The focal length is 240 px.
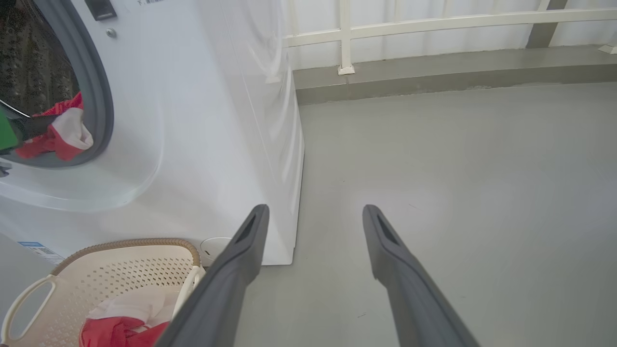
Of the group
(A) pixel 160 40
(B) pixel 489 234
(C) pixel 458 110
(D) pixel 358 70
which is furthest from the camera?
(D) pixel 358 70

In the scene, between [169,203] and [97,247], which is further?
[97,247]

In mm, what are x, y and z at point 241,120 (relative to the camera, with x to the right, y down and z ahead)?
(-75, -82, 269)

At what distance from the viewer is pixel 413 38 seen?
1.110 meters

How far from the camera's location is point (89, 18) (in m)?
0.212

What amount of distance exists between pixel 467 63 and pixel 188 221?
4.143ft

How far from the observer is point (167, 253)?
448mm

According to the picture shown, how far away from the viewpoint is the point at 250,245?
8.2 cm

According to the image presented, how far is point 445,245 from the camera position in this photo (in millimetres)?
508

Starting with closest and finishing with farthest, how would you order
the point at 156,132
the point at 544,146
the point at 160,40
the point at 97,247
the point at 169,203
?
the point at 160,40 < the point at 156,132 < the point at 169,203 < the point at 97,247 < the point at 544,146

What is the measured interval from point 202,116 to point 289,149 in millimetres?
296

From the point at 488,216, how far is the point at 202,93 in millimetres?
631

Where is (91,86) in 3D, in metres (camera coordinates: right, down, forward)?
(-0.241, -0.120, 0.256)

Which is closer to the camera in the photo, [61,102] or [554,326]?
[61,102]

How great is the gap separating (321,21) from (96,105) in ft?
3.475

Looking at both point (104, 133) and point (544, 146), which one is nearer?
point (104, 133)

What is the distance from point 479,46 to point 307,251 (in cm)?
133.1

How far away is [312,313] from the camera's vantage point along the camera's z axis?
447 mm

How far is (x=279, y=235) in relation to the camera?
0.419m

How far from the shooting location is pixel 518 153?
679 mm

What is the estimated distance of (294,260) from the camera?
531 millimetres

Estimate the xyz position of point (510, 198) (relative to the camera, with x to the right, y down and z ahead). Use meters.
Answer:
(0.503, 0.013, 0.569)

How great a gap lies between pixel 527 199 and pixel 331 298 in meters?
0.536
